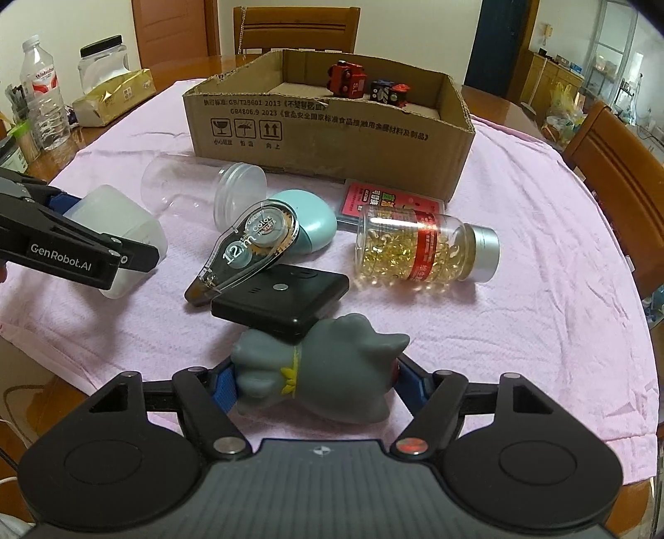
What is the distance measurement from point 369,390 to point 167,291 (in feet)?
0.486

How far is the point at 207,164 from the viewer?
27.3cm

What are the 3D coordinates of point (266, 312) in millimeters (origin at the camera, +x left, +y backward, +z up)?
(22, -122, -11)

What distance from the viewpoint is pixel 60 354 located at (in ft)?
0.495

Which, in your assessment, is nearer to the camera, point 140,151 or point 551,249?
point 551,249

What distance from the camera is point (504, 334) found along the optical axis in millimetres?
181

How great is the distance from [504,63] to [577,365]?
4156 millimetres

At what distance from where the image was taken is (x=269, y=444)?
57 millimetres

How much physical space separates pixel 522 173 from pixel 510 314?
0.739 ft

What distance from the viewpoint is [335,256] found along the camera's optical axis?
0.212 metres

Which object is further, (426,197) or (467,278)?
(426,197)

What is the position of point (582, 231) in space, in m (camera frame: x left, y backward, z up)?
(-0.294, -0.251, 0.060)

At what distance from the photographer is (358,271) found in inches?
7.66

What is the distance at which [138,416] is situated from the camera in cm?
6.0

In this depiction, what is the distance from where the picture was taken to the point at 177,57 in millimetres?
1407

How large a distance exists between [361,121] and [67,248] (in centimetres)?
20.8

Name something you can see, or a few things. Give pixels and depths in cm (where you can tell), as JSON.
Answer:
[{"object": "correction tape dispenser", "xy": [244, 253], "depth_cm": 18.2}, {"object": "red card pack", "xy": [390, 203]}, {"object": "capsule bottle", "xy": [423, 253], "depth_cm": 17.2}, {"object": "grey rubber toy", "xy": [319, 377], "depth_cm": 11.2}]

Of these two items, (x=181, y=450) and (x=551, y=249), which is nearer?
(x=181, y=450)
